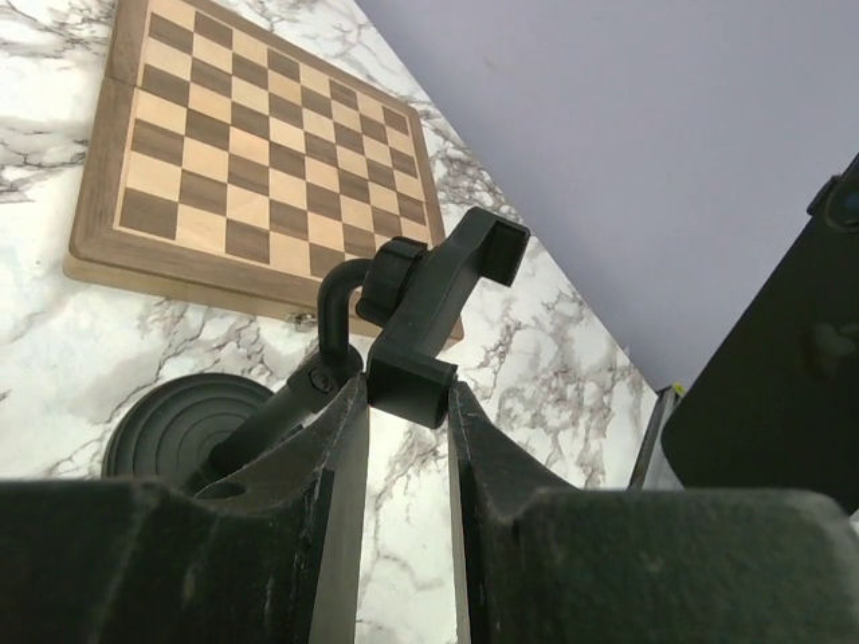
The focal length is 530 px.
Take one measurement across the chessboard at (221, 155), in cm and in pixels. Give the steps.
Real size ≈ 29.2 cm
Edge pixels: (92, 129), (437, 199)
Apparent size = sqrt((437 - 92)^2 + (199 - 129)^2) = 352 px
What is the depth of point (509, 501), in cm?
6.9
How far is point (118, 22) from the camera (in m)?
0.371
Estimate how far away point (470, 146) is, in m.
0.700
